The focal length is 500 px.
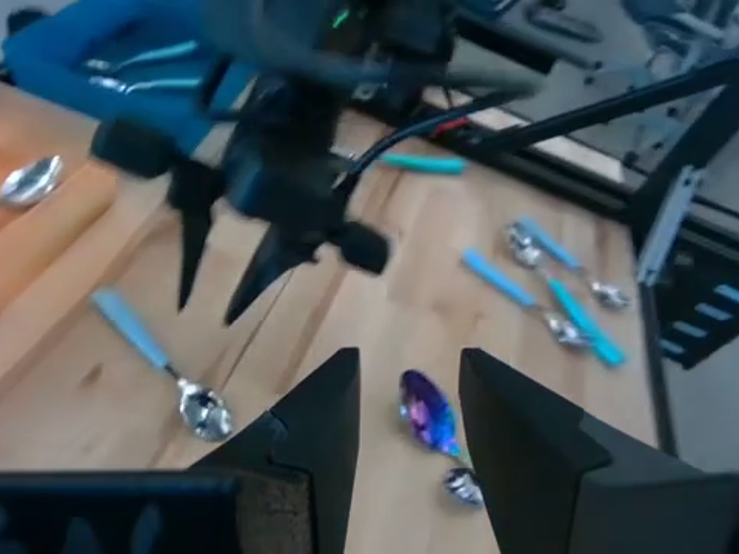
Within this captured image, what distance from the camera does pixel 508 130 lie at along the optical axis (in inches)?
25.80

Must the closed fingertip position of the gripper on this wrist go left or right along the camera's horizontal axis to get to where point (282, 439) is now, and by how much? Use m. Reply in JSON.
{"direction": "left", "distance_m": 0.021}

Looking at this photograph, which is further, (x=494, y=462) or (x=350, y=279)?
(x=350, y=279)

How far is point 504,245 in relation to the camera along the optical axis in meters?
0.574

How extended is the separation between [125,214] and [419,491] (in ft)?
1.140

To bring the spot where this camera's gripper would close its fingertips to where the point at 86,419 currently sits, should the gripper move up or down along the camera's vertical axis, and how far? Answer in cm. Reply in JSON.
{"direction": "down", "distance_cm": 7.5}

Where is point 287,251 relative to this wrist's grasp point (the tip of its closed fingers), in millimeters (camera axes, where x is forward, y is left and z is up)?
(206, 61, 36)

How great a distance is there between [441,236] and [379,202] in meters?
0.079

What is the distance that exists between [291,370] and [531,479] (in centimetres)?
33.8

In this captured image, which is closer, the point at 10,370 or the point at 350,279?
the point at 10,370

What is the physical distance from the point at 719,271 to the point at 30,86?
0.850 metres

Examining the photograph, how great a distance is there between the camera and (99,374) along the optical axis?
1.146 ft

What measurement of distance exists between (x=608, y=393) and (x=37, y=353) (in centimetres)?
48.0

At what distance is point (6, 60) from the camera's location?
1.510 feet

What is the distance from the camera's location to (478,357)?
0.328 feet

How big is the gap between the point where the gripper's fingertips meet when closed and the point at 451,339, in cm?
35.9

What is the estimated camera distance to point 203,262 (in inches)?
17.37

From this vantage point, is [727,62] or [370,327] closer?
[370,327]

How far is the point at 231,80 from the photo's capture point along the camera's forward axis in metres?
0.569

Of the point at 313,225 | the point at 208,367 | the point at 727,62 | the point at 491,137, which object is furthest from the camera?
the point at 491,137

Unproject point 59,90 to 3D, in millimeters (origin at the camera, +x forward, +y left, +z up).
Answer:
(471, 296, 179)

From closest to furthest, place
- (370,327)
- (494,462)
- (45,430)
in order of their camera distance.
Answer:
(494,462) < (45,430) < (370,327)

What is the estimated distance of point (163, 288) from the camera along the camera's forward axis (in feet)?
1.350

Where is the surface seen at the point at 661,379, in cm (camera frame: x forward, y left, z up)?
(49.9, -29.3, -10.3)

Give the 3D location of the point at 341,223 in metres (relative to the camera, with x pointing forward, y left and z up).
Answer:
(0.314, 0.018, 0.033)

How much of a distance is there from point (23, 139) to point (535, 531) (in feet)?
1.747

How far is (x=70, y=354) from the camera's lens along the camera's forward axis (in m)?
0.353
